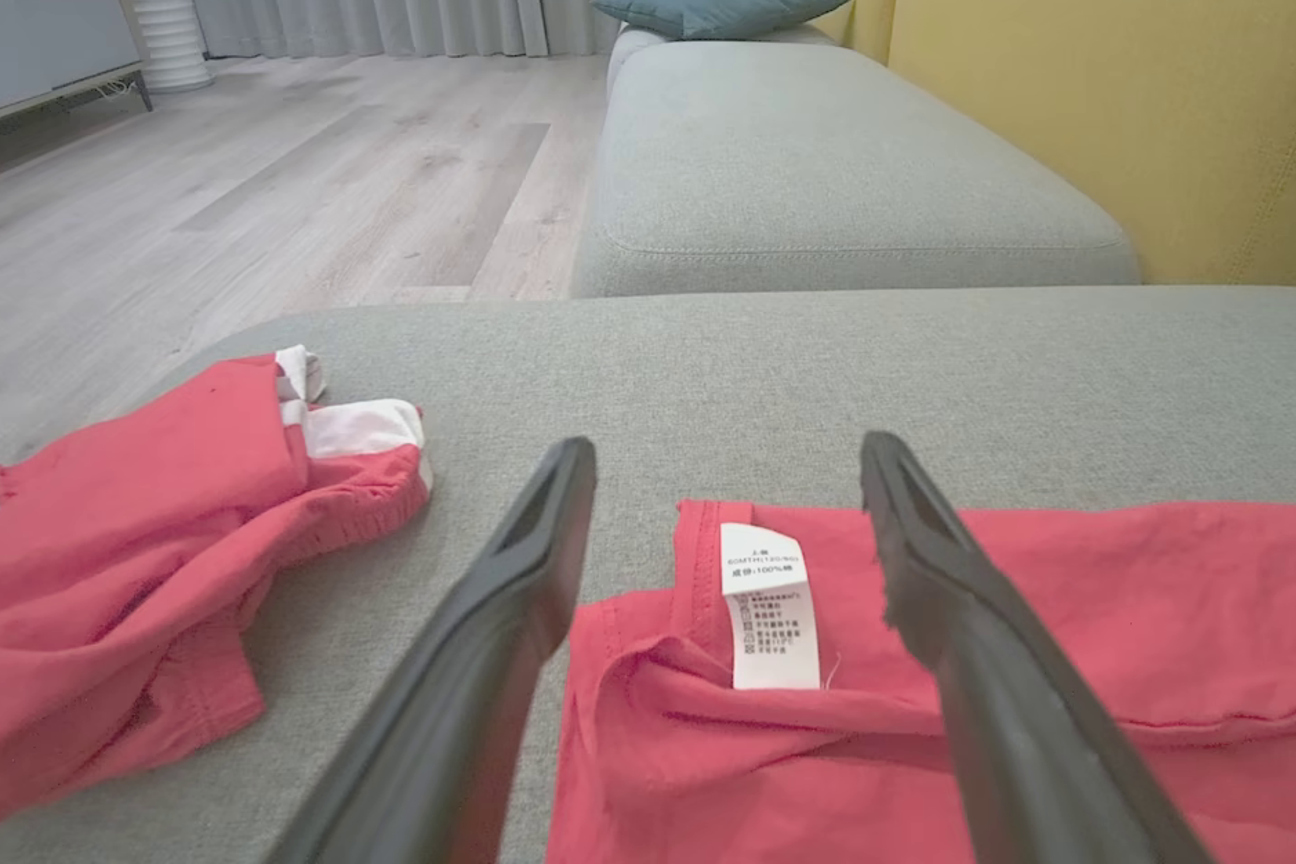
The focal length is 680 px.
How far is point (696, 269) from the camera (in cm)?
60.7
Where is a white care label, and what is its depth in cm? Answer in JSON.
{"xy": [763, 576], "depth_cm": 20.0}
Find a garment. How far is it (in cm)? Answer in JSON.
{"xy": [46, 672], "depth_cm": 15.5}
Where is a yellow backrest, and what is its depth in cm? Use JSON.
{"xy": [1285, 51], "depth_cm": 54.2}
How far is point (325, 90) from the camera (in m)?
2.663
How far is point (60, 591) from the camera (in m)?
0.185
